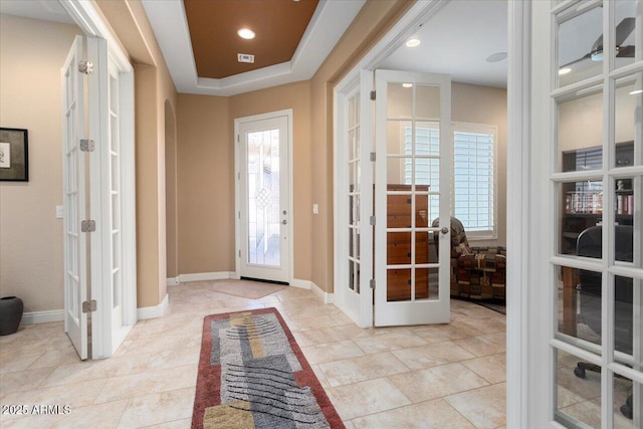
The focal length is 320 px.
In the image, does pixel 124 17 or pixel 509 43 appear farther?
pixel 124 17

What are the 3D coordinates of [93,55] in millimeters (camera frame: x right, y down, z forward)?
(-1646, -1148, 2293)

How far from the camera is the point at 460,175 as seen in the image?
15.5ft

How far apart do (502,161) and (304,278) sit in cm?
352

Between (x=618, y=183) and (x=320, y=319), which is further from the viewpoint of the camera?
(x=320, y=319)

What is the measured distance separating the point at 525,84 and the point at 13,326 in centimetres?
408

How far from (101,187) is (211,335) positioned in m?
1.46

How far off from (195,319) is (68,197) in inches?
59.9

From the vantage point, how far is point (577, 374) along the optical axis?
1.19 meters

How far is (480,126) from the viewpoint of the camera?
4789 millimetres

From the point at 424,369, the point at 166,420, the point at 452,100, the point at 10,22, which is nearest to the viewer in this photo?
the point at 166,420

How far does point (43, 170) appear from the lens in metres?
2.97

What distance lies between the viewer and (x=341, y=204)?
11.3 ft

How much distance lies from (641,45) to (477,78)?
3998mm

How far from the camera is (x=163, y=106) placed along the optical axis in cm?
345

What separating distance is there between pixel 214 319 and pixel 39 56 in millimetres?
2948

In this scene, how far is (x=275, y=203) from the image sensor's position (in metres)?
4.57

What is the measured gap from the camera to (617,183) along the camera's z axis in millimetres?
1042

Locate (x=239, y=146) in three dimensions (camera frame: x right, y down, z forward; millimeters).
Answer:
(-1237, -1032, 4789)

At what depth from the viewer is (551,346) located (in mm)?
1227

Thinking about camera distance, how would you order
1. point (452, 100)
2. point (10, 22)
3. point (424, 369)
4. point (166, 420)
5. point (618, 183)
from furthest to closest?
point (452, 100) > point (10, 22) > point (424, 369) > point (166, 420) > point (618, 183)

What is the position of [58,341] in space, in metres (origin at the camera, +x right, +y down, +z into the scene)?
(-2.17, 1.04, 2.62)

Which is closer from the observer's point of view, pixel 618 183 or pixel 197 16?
pixel 618 183
